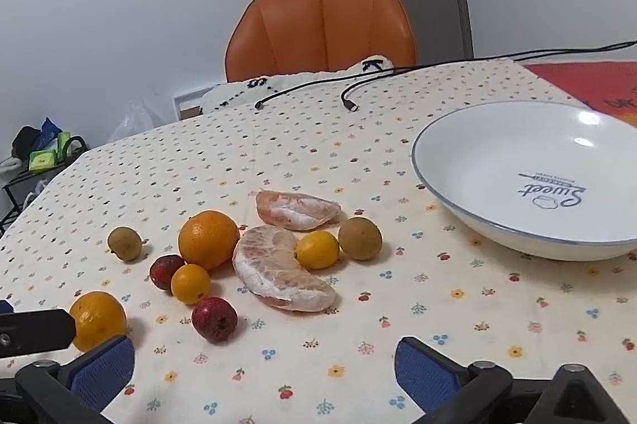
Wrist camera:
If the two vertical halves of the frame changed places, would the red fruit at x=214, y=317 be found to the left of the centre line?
no

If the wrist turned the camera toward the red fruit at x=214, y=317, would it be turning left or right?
left

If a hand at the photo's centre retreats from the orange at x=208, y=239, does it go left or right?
right

